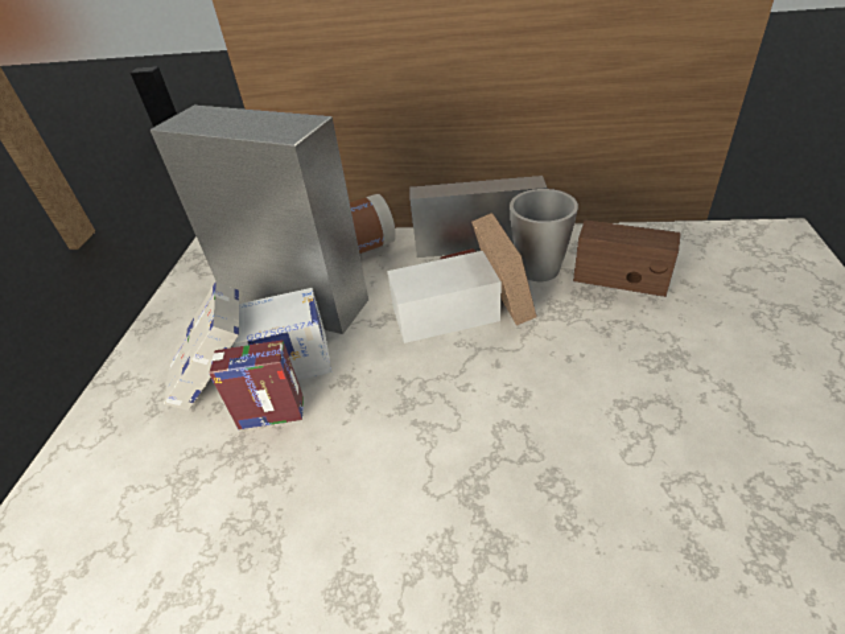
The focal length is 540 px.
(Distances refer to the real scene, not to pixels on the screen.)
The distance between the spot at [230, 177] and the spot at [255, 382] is 17.4 cm.
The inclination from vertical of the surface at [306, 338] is 0°.
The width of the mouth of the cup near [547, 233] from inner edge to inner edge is 5.9 cm.
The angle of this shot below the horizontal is 41°.
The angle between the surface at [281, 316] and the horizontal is 0°.
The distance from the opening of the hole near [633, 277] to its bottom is 1.5 cm.
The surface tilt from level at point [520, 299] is 90°.
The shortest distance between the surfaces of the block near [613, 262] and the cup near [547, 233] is 0.8 cm.
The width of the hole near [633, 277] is 1.5 cm.
